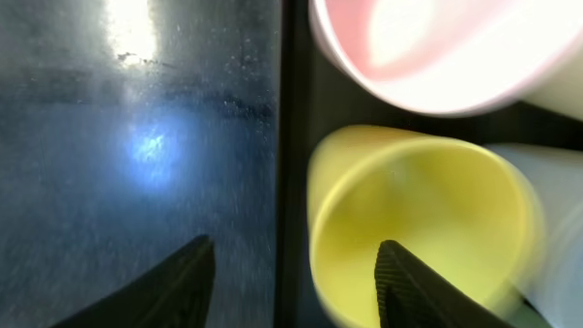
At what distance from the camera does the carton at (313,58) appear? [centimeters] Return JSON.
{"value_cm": null}
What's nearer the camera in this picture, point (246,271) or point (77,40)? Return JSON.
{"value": "point (77,40)"}
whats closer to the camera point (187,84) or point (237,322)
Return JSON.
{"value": "point (187,84)"}
